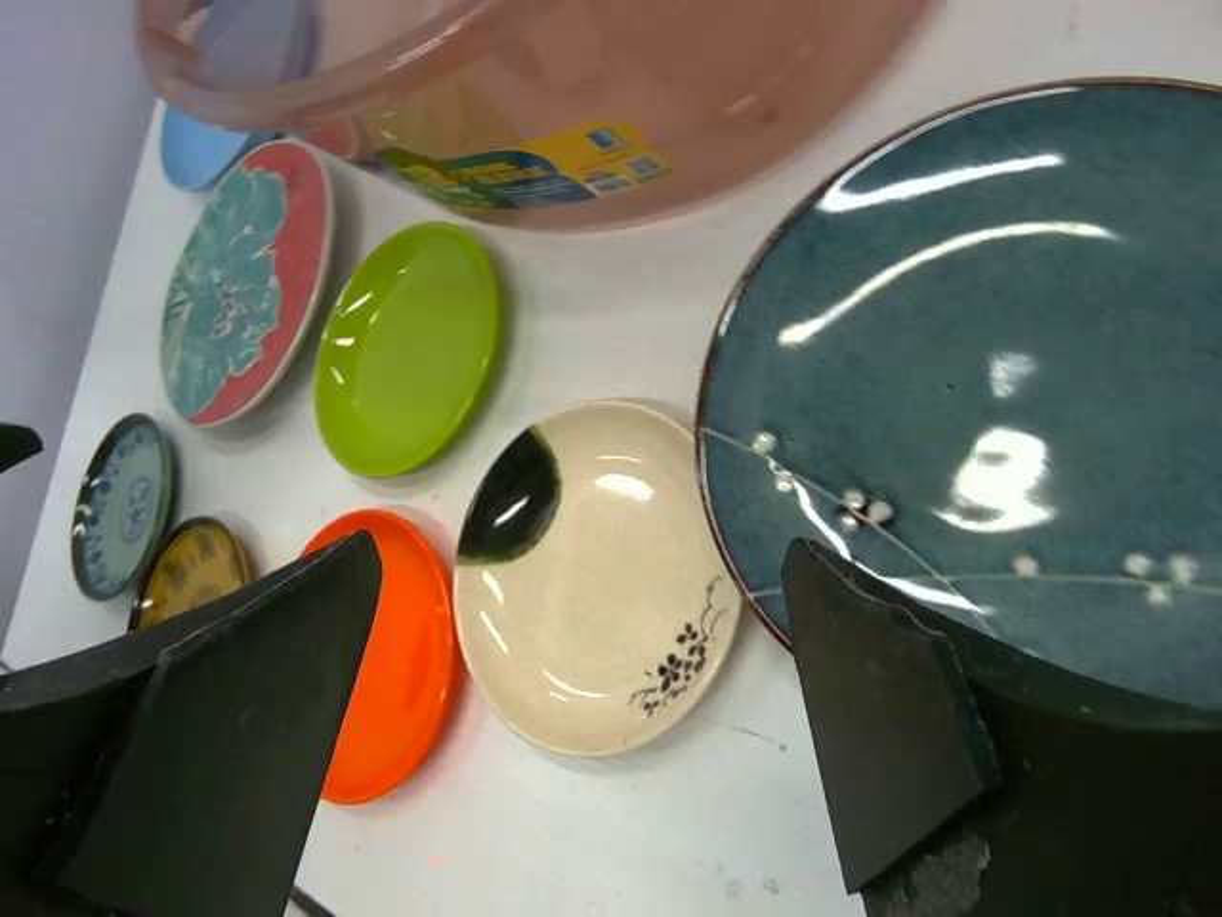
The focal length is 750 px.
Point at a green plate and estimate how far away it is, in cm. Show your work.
Location: (413, 323)
Edges: (348, 467), (466, 231)
Apparent span = sqrt((466 - 348)**2 + (467 - 231)**2) = 264 px
Actual span ~ 15.1 cm
Distance from the camera = focal length * actual span / apparent span = 750 * 15.1 / 264 = 42.9 cm
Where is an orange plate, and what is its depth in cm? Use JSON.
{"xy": [401, 696], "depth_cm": 38.4}
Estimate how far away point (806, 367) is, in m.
0.289
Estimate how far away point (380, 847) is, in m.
0.379
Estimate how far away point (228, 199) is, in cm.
58.4
